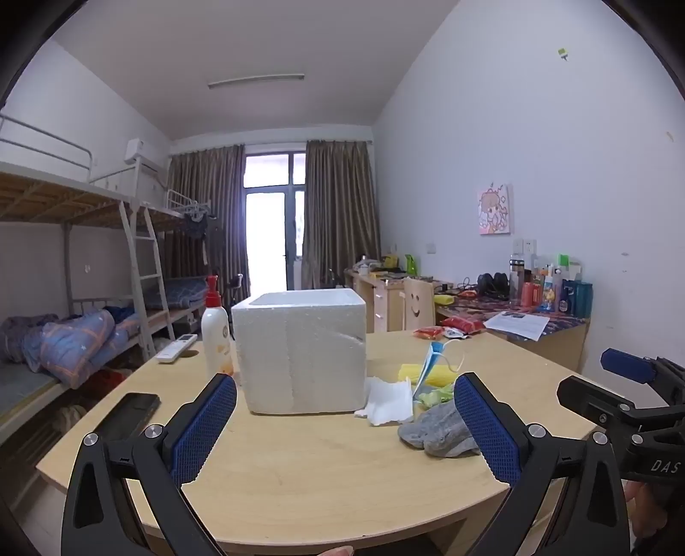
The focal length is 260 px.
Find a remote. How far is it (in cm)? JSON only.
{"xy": [177, 347], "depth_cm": 56.3}
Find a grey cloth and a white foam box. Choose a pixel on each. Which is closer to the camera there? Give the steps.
Grey cloth: at (441, 430), depth ≈ 25.9 cm
White foam box: at (302, 351), depth ≈ 33.9 cm
Depths: 25.9 < 33.9
Closer: grey cloth
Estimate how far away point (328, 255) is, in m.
3.803
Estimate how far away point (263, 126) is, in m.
3.444
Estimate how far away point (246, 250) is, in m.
3.700
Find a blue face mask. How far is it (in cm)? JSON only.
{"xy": [435, 359], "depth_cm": 37.2}
